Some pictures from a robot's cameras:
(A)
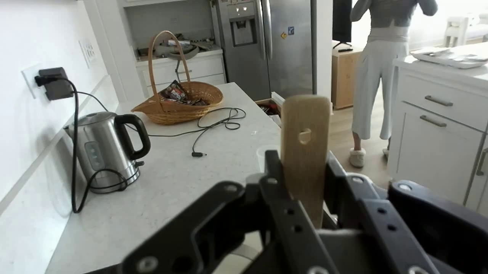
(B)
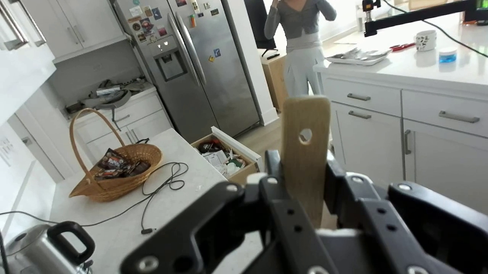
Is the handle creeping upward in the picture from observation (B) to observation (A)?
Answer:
yes
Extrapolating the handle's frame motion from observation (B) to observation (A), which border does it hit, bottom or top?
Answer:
top
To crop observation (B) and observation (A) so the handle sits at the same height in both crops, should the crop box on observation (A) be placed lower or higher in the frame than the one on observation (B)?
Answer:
higher
